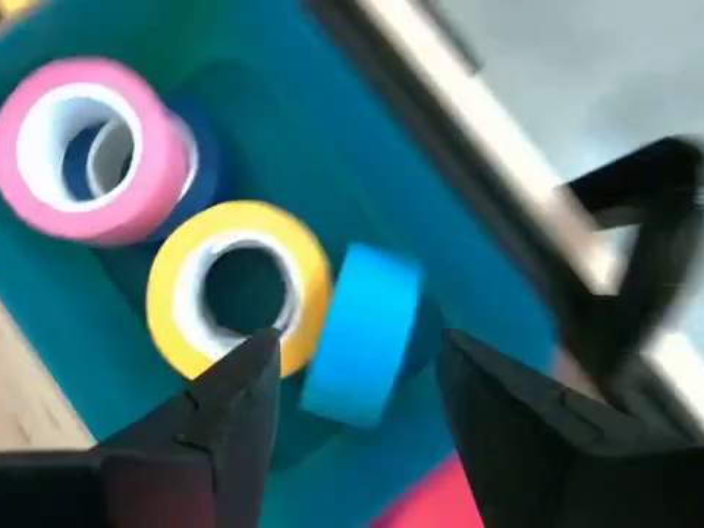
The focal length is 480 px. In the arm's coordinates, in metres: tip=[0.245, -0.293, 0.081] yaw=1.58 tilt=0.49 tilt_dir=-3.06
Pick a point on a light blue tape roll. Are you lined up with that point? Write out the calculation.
Light blue tape roll: at (358, 352)
Where the gripper would land: (357, 341)
Gap right in the picture ≈ 0.000 m
Gap up in the picture ≈ -0.003 m
Picture right, in the arm's axes = (cos(yaw), sin(yaw)) = (cos(1.58), sin(1.58)) = (-0.009, 1.000)
Picture up, in the arm's axes = (-sin(yaw), cos(yaw)) = (-1.000, -0.009)
Move = gap right × picture right + gap up × picture up = 0.000 × (-0.009, 1.000) + (-0.003) × (-1.000, -0.009) = (0.003, 0.000) m
Target = tip + move = (0.245, -0.293) + (0.003, 0.000) = (0.248, -0.293) m
Distance to move = √(0.003² + 0.000²) = 0.003 m
Lined up (within 0.02 m)? 0.003 < 0.02, so yes
